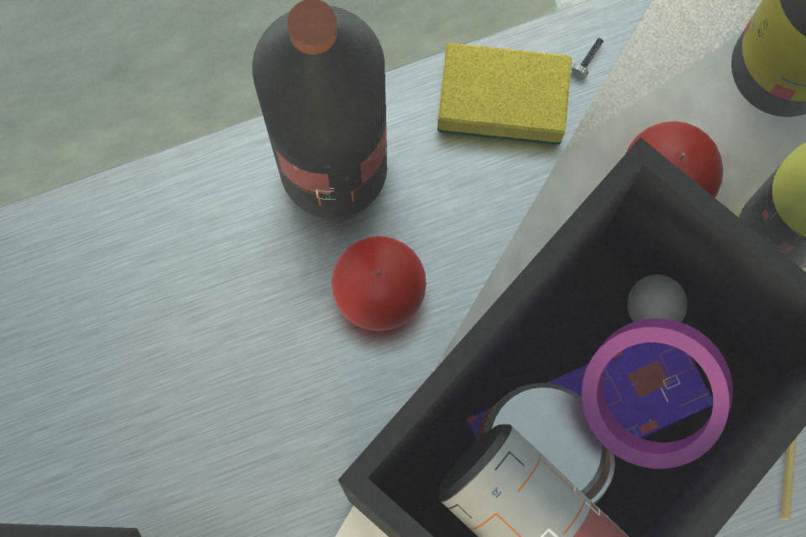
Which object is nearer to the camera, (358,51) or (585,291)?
(358,51)

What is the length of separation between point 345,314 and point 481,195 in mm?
156

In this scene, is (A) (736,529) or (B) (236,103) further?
(B) (236,103)

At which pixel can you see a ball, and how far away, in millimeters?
[657, 299], 1044 millimeters

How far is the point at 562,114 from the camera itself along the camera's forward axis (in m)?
1.176

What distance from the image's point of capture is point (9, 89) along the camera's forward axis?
5.154ft

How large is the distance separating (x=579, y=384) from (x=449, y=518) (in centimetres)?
16.0

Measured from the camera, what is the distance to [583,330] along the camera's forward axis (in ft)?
3.827

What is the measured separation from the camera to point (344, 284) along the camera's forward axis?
3.673ft

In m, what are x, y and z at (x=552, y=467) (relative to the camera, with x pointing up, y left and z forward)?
(-0.126, -0.095, 0.933)

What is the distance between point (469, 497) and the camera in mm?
912

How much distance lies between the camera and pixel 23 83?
157.0cm

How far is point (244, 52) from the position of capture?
1.710m

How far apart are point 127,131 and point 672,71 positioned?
819mm

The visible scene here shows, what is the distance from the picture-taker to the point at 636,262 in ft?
3.787

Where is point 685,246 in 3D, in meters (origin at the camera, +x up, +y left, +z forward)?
(0.016, -0.200, 1.041)

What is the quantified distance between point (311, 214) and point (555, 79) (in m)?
0.225

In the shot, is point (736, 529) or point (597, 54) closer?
point (736, 529)
